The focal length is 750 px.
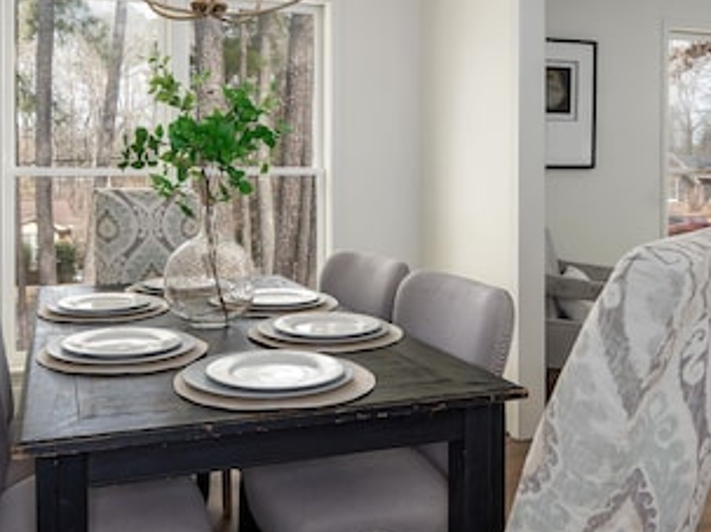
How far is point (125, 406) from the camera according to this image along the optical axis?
1431mm

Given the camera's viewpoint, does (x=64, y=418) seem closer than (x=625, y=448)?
No

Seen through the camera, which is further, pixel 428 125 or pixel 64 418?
pixel 428 125

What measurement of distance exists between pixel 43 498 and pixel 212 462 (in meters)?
0.30

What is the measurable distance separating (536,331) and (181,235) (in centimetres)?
167

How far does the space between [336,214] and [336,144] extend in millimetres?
378

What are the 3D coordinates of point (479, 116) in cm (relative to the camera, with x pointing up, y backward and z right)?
(74, -365, 59)

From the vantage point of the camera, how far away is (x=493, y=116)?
11.6 feet

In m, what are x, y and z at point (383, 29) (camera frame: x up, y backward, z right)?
(1.30, -4.01, 0.15)

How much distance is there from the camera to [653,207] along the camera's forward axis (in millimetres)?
4923

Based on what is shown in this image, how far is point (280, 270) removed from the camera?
4050 mm

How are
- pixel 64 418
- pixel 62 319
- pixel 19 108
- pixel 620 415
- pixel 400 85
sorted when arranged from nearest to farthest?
pixel 620 415 → pixel 64 418 → pixel 62 319 → pixel 19 108 → pixel 400 85

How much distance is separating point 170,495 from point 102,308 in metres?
0.72

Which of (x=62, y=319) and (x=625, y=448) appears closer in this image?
(x=625, y=448)

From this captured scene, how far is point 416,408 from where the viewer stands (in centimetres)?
153

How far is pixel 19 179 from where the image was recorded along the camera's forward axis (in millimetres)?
3494

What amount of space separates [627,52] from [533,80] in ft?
5.57

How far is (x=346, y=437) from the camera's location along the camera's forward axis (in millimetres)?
1512

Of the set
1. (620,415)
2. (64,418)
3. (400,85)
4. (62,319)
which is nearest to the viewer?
(620,415)

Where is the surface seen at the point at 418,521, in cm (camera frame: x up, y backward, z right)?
(-57, -178, 13)

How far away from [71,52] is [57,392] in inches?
99.6

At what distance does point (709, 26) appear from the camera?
4953mm

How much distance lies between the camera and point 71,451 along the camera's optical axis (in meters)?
1.26
